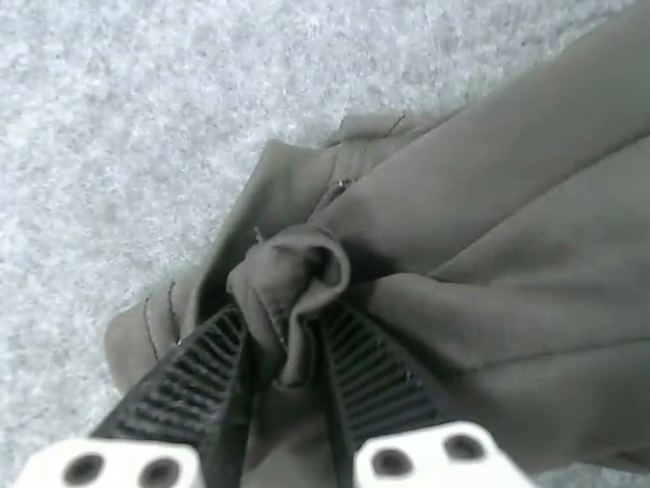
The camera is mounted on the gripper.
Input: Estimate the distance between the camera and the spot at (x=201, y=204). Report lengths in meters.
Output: roughly 0.133 metres
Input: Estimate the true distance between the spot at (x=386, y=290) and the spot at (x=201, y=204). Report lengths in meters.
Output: roughly 0.058 metres
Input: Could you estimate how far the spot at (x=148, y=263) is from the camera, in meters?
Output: roughly 0.134 metres
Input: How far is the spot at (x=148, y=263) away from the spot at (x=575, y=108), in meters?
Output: roughly 0.123 metres
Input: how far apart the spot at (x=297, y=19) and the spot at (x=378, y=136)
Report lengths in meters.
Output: roughly 0.040 metres
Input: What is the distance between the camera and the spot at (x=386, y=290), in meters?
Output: roughly 0.123 metres
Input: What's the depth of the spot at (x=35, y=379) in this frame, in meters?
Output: roughly 0.137 metres
